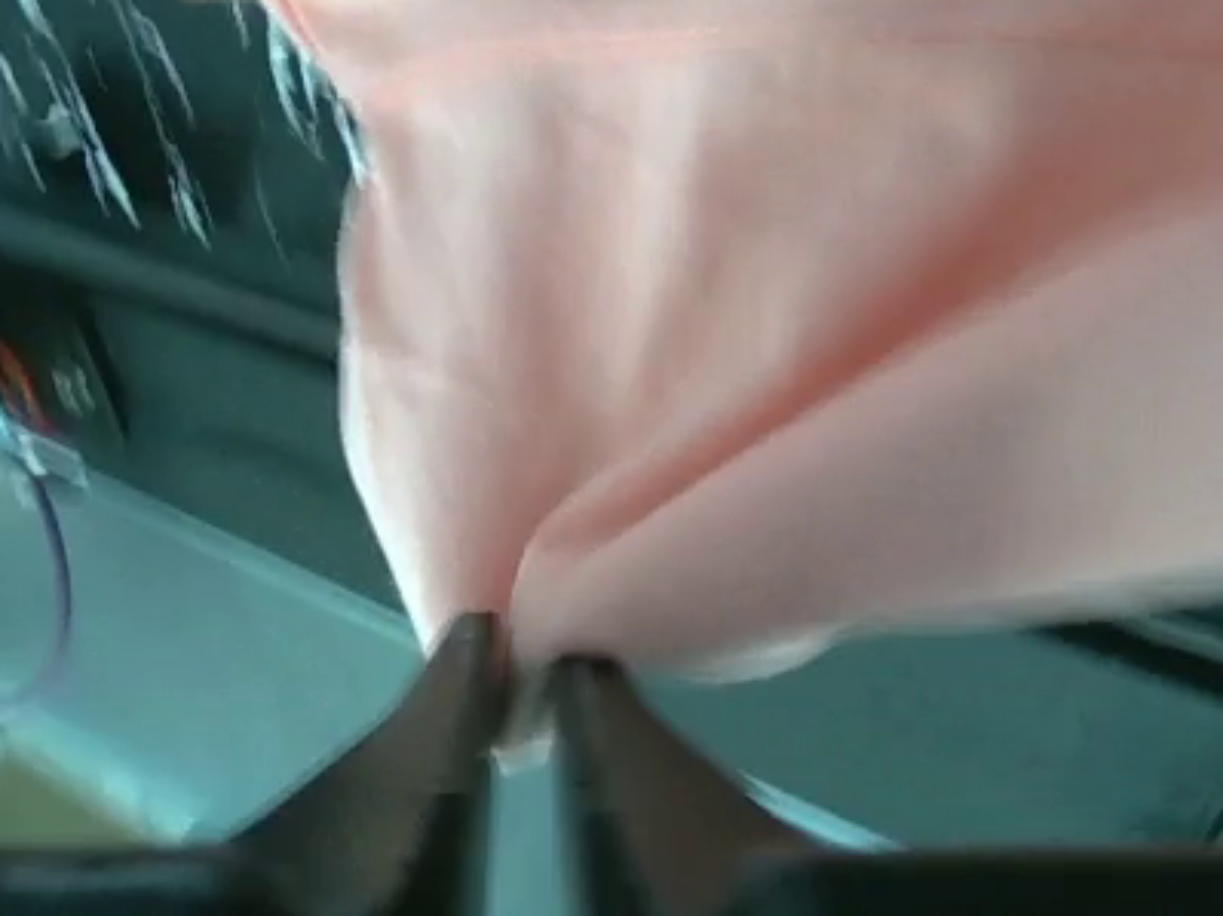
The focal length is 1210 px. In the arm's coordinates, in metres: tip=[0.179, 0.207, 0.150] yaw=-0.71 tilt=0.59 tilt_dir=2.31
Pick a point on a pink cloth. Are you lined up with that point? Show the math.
Pink cloth: at (936, 188)
Spot straight below the gripper: (598, 539)
Offset right in the image ≈ 0.007 m
Offset up in the image ≈ -0.001 m
Image right, in the arm's axes = (cos(yaw), sin(yaw)) = (cos(-0.71), sin(-0.71)) = (0.758, -0.652)
Image up, in the arm's axes = (-sin(yaw), cos(yaw)) = (0.652, 0.758)
Move = offset right × image right + offset up × image up = 0.007 × (0.758, -0.652) + (-0.001) × (0.652, 0.758) = (0.005, -0.005) m
Goal = tip + move = (0.179, 0.207) + (0.005, -0.005) = (0.184, 0.202) m
Distance to move = √(0.005² + (-0.005)²) = 0.007 m
Lined up (within 0.02 m)? 0.007 < 0.02, so yes
